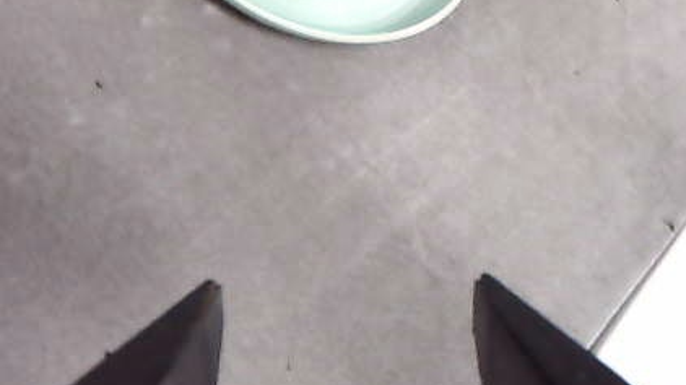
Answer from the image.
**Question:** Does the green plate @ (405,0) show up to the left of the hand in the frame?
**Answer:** no

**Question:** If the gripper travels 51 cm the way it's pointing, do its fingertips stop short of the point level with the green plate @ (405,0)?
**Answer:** no

